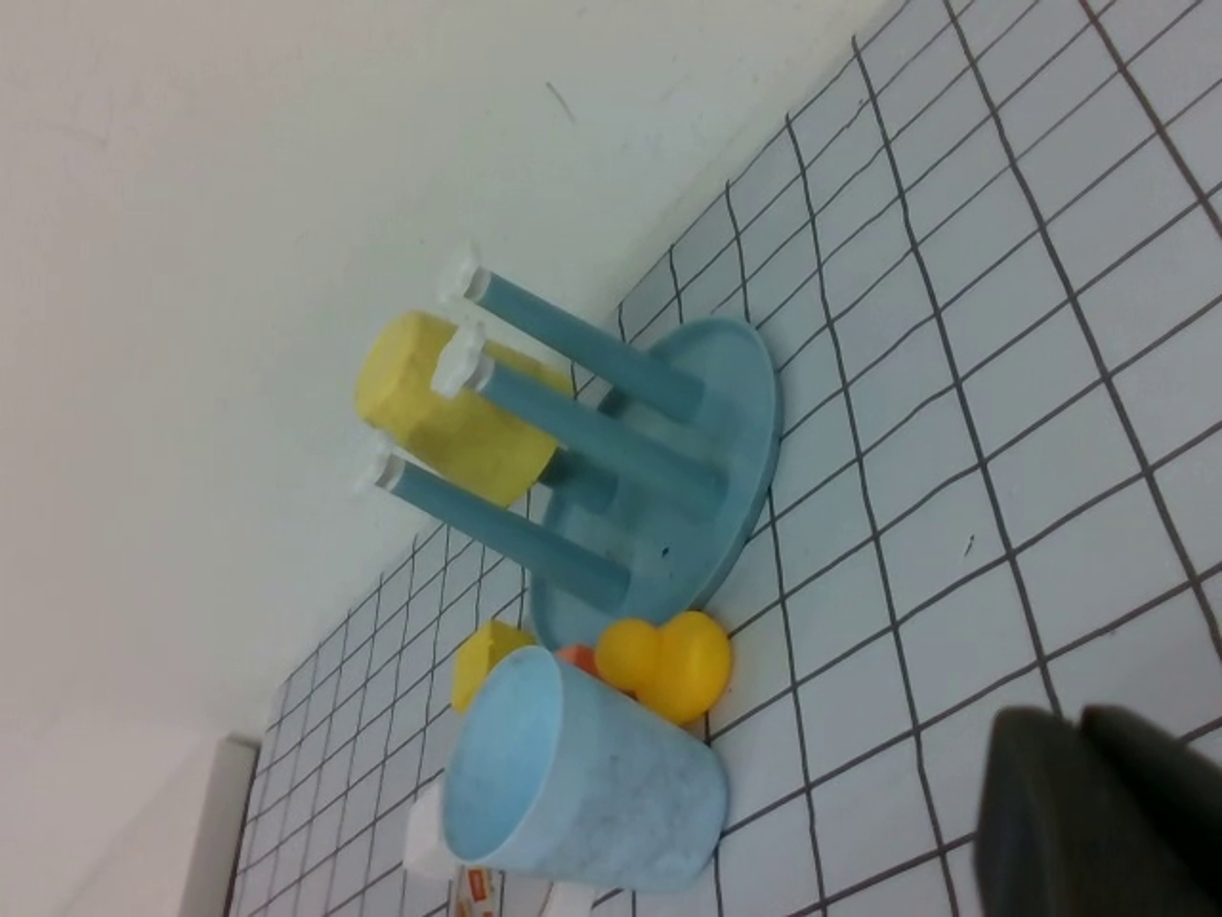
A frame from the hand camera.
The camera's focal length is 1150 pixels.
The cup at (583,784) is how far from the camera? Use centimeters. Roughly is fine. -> 35 cm
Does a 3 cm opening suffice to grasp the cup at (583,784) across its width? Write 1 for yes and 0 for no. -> 0
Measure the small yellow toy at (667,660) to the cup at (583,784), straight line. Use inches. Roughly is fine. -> 3 in
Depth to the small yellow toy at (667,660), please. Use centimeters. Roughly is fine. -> 41 cm
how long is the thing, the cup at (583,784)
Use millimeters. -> 94 mm
